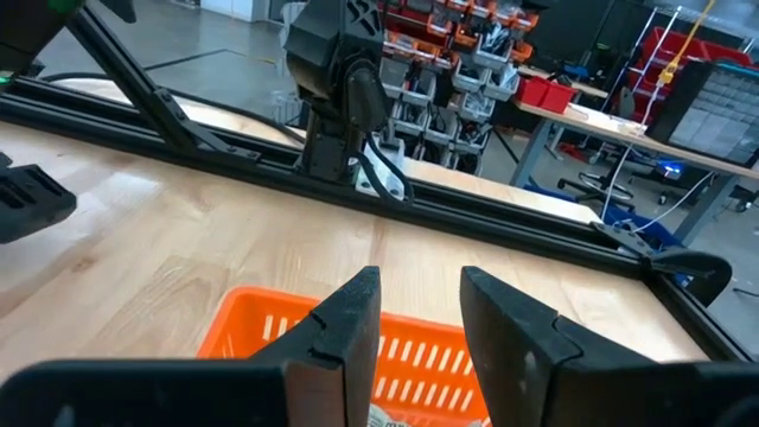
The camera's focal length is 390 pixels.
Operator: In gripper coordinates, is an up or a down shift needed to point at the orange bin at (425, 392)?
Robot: down
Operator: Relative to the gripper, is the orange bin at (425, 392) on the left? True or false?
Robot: false
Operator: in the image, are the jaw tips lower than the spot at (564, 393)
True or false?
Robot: false
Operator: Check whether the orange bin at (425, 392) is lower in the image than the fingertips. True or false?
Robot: true
